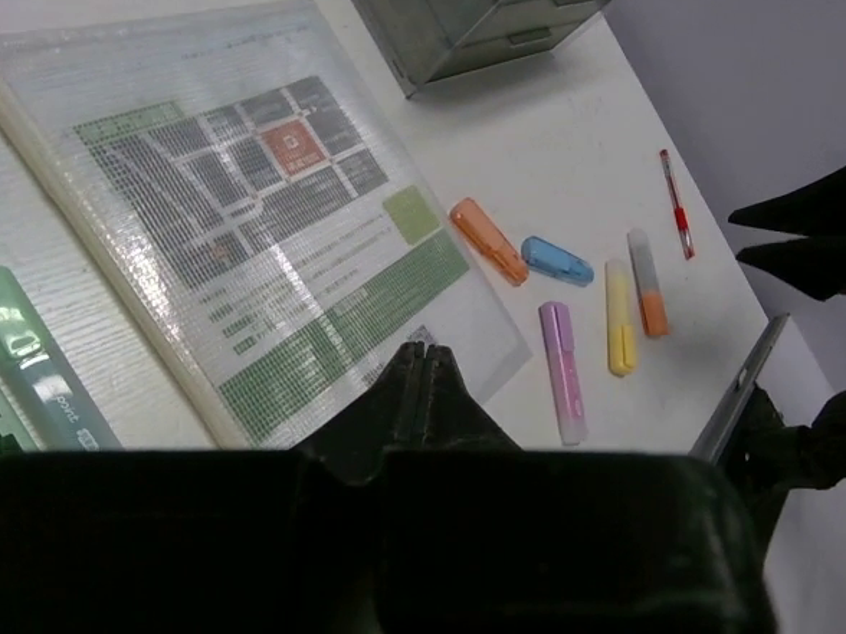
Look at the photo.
Question: To look directly at the green highlighter at (x=49, y=393), should a person facing the camera head-on turn right or left?
Answer: right

Question: If the green highlighter at (x=49, y=393)'s image x-coordinate (increasing rightward) were mistakenly reported using the orange highlighter at (x=468, y=217)'s, would the value be too large or too small?
Answer: too large

Question: Moving the green highlighter at (x=49, y=393) and the orange highlighter at (x=468, y=217) only sideways so that one eclipses the other as seen from the camera, which gets eclipsed, the green highlighter at (x=49, y=393) or the orange highlighter at (x=468, y=217)?
Answer: the orange highlighter

Question: After applying np.flipud to the image, which would appear higher, the orange highlighter at (x=468, y=217) or the green highlighter at (x=49, y=393)?
Answer: the green highlighter

Question: Suppose a cable pulls the green highlighter at (x=49, y=393) and the orange highlighter at (x=468, y=217) toward the lens at the same speed. Does the green highlighter at (x=49, y=393) arrive first?
Answer: yes

